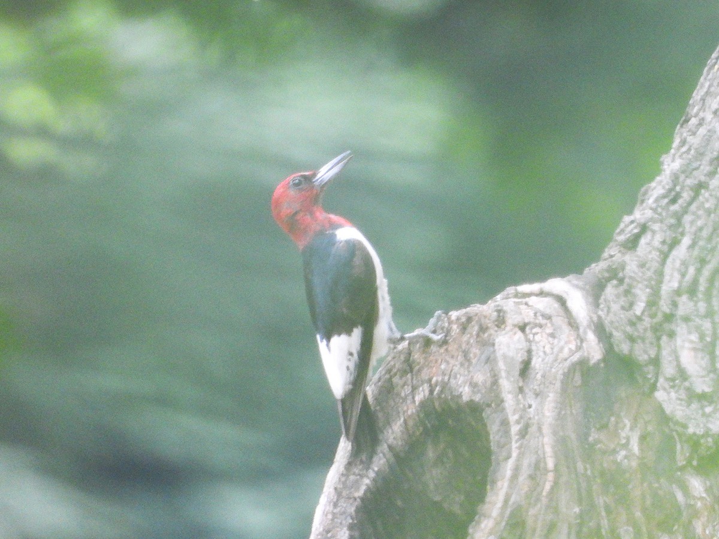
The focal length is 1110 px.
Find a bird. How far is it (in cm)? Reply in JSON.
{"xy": [341, 294], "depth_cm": 75.0}
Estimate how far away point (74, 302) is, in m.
0.756
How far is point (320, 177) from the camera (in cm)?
77.7
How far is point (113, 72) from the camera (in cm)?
74.2
